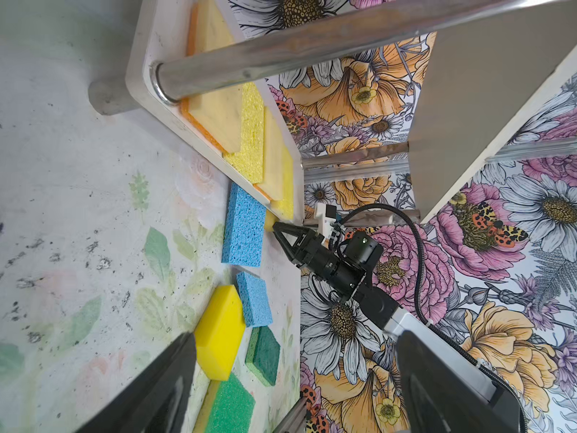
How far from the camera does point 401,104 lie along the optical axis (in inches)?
26.52

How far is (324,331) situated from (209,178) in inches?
26.64

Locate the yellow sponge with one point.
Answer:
(269, 221)

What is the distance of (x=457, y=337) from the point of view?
718mm

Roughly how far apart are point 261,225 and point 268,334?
197mm

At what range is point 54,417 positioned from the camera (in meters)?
0.168

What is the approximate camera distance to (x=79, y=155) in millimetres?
190

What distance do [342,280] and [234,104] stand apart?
375 millimetres

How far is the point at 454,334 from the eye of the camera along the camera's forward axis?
2.370 feet

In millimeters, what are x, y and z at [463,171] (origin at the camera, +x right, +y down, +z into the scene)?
(220, -53, 294)

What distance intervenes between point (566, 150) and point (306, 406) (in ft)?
3.819

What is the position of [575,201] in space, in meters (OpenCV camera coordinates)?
(0.915, -0.044, 0.731)

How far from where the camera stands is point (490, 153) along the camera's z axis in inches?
9.74

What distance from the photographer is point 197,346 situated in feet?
0.931

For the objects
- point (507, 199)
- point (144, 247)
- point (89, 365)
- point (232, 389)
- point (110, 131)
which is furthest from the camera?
point (507, 199)

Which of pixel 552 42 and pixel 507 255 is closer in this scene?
pixel 552 42

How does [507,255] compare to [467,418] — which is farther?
[507,255]

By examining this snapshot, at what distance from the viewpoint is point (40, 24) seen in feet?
0.558
